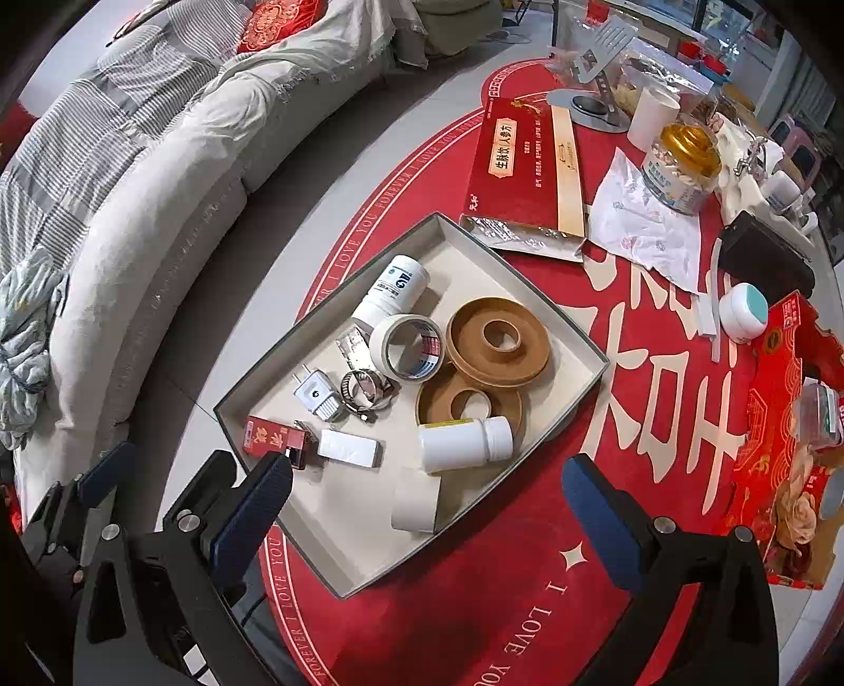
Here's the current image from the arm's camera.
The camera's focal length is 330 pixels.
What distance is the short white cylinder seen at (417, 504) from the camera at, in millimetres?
202mm.

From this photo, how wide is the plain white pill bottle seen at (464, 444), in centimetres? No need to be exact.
3cm.

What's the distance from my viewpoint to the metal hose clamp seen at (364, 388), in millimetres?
268mm.

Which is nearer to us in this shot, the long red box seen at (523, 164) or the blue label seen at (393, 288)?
The blue label.

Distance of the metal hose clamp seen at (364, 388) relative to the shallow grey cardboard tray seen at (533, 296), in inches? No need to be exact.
6in.

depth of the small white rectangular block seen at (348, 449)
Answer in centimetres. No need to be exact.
25cm.

